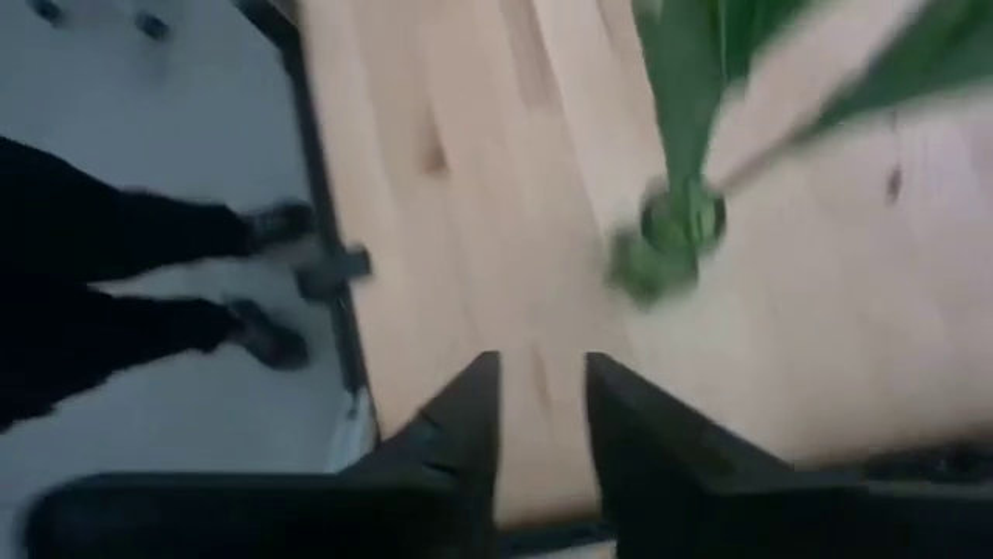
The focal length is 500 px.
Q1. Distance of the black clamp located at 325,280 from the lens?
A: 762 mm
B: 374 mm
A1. B

